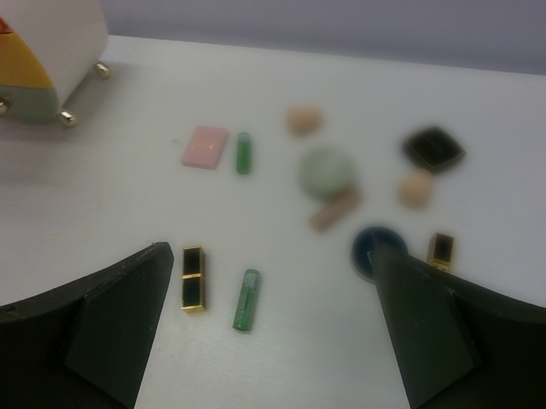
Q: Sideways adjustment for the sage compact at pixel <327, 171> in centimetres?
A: right: 7.3 cm
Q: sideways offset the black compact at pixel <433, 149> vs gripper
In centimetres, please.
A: right: 22.6 cm
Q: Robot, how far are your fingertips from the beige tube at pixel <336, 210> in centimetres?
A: about 28.9 cm
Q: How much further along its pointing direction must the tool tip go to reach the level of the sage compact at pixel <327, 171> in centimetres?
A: about 24.1 cm
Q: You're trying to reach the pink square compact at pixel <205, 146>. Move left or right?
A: left
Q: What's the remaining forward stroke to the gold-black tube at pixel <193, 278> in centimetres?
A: about 10.5 cm
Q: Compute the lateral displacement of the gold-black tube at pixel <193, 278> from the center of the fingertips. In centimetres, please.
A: left: 8.9 cm
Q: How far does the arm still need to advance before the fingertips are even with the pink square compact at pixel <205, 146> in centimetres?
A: about 31.2 cm
